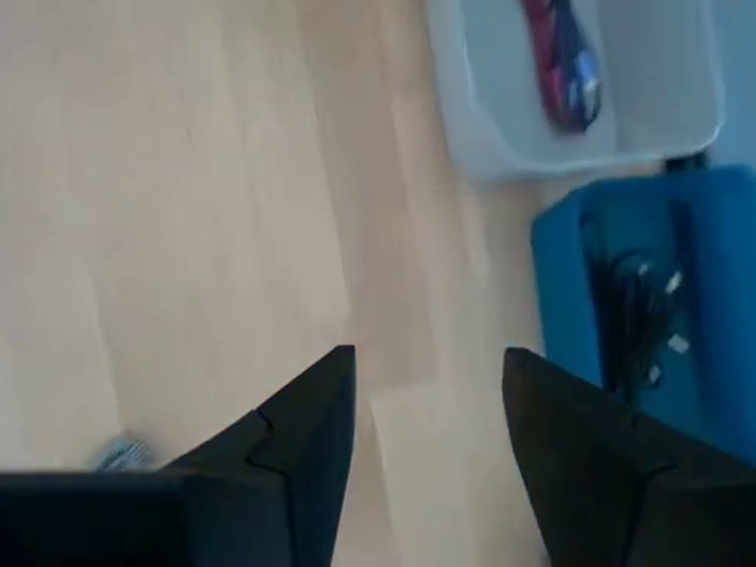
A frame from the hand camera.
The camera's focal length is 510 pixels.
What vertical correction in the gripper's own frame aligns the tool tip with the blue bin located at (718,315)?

down by 84 millimeters

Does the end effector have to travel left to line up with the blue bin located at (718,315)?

nope

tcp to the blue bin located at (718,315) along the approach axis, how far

roughly 212 millimeters

